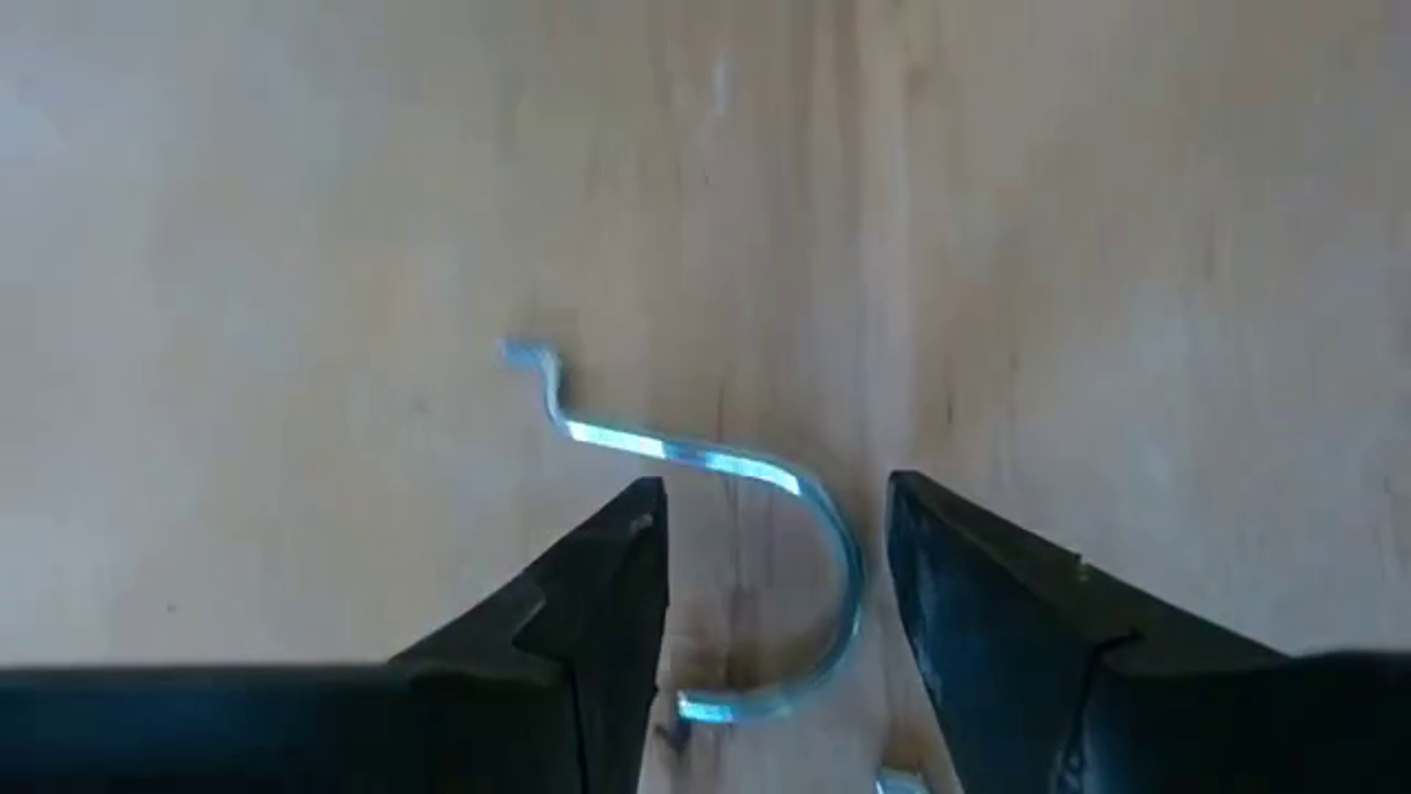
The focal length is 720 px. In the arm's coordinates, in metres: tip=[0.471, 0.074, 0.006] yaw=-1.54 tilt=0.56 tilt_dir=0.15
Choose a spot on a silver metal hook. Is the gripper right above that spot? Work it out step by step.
Silver metal hook: pixel (761, 470)
Spot straight below the gripper: (772, 515)
Gap right in the picture ≈ -0.002 m
Gap up in the picture ≈ 0.007 m
Picture right, in the arm's axes = (cos(yaw), sin(yaw)) = (cos(-1.54), sin(-1.54)) = (0.031, -1.000)
Picture up, in the arm's axes = (-sin(yaw), cos(yaw)) = (1.000, 0.031)
Move = gap right × picture right + gap up × picture up = -0.002 × (0.031, -1.000) + 0.007 × (1.000, 0.031) = (0.007, 0.002) m
Goal = tip + move = (0.471, 0.074) + (0.007, 0.002) = (0.478, 0.076) m
Distance to move = √(0.007² + 0.002²) = 0.007 m
Lined up (within 0.02 m)? 0.007 < 0.02, so yes
